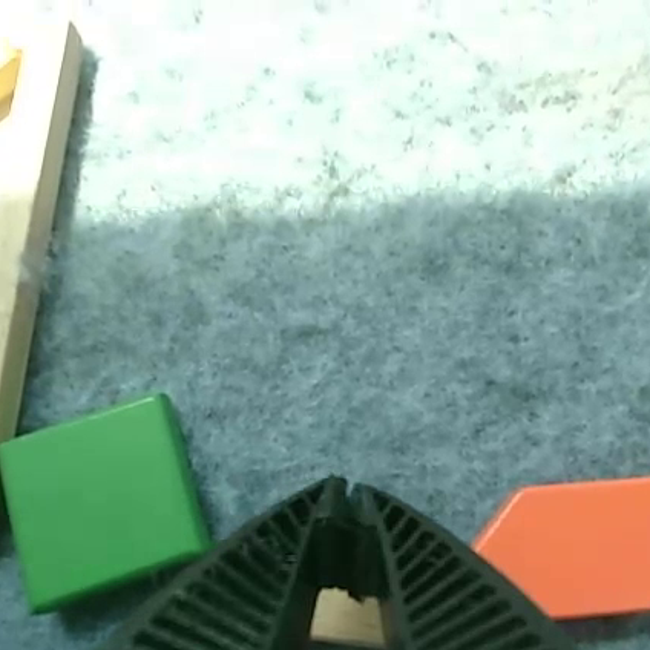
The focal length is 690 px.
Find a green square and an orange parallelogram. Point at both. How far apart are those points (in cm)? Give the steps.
Green square: at (103, 497), depth ≈ 13.7 cm
Orange parallelogram: at (615, 537), depth ≈ 13.4 cm
Gap in the image plane ≈ 10.0 cm
Depth gap = 13.7 − 13.4 = 0.3 cm
Straight-line distance = √(gap in the image plane² + depth gap²) = √(10.0² + 0.3²) = 10.0 cm
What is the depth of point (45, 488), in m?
0.137
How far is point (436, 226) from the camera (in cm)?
16.1
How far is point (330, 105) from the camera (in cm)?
16.9
